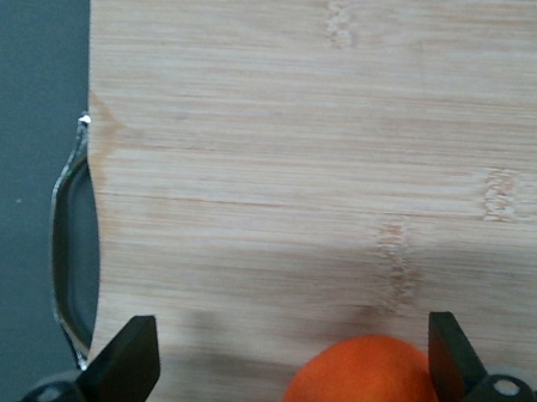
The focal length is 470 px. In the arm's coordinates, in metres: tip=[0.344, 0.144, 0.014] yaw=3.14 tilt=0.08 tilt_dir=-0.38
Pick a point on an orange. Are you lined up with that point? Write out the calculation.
Orange: pixel (357, 397)
Going straight down, the gripper lands at: (298, 334)
Error right in the picture ~ 0.023 m
Error up in the picture ~ -0.004 m
Picture right, in the arm's axes = (cos(yaw), sin(yaw)) = (cos(3.14), sin(3.14)) = (-1.000, 0.002)
Picture up, in the arm's axes = (-sin(yaw), cos(yaw)) = (-0.002, -1.000)
Move = error right * picture right + error up * picture up = 0.023 * (-1.000, 0.002) + (-0.004) * (-0.002, -1.000) = (-0.023, 0.004) m
New position = tip + move = (0.344, 0.144) + (-0.023, 0.004) = (0.321, 0.148) m
Distance to move = sqrt((-0.023)**2 + 0.004**2) = 0.023 m
Lined up (within 0.02 m)? 0.023 >= 0.02, so no
